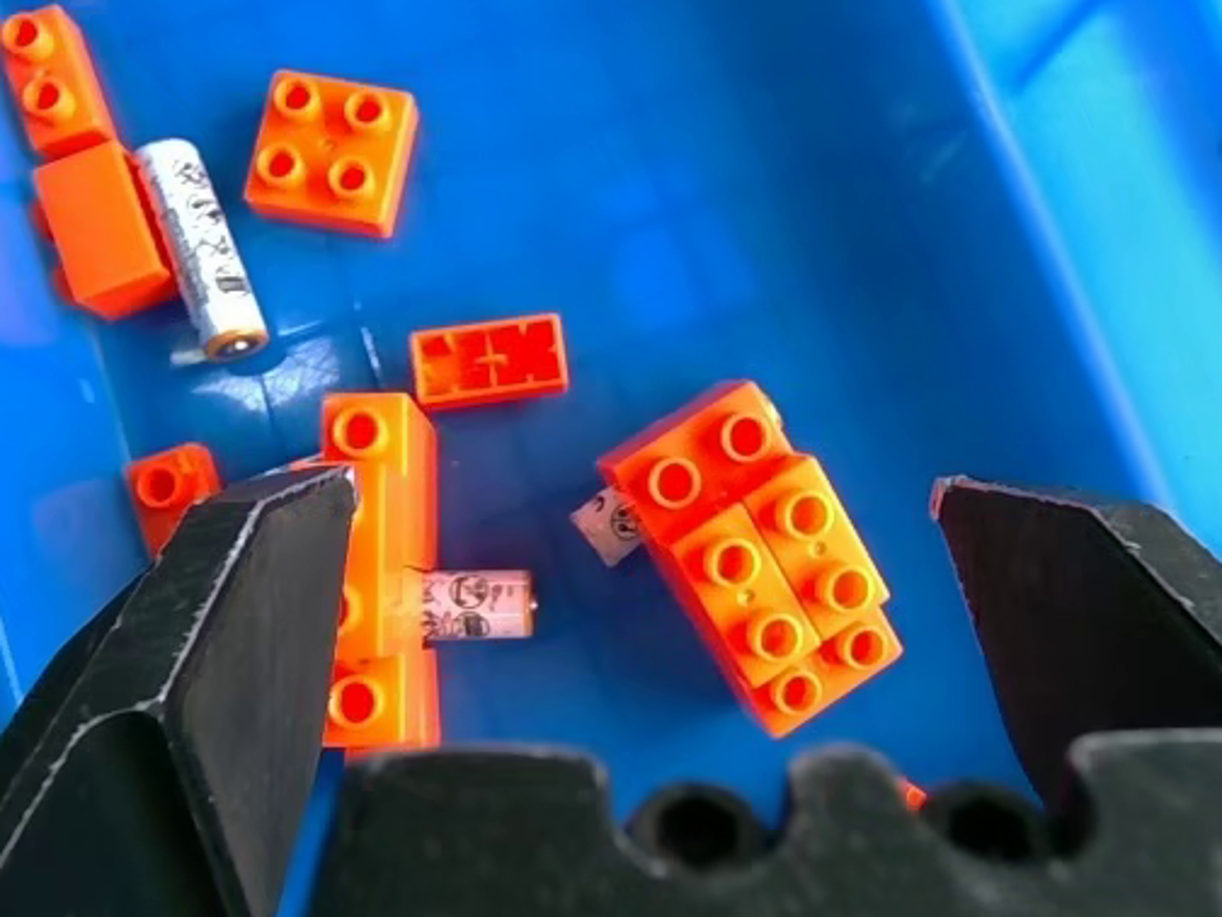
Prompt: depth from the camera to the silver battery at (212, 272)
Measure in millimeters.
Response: ~186 mm

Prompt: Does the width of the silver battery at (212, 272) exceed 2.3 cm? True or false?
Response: false

